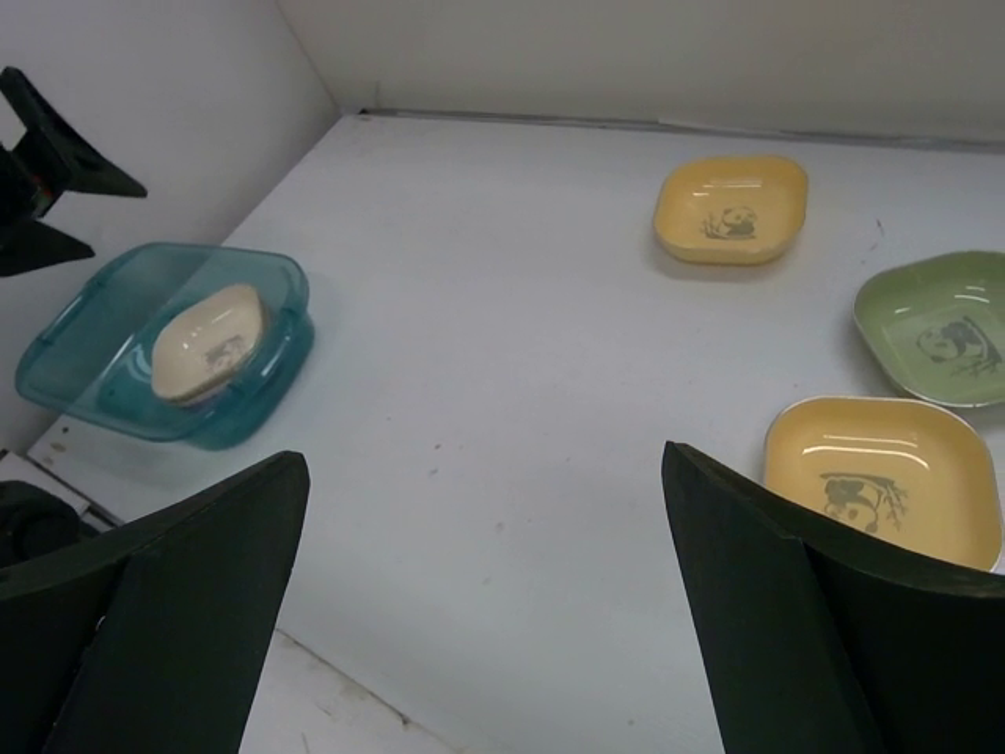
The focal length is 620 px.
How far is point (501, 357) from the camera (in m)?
0.633
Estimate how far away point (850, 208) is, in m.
0.615
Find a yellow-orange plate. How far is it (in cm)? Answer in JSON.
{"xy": [727, 211], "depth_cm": 65.3}
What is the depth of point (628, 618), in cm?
45.4
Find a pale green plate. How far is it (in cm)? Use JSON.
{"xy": [930, 318], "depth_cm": 51.5}
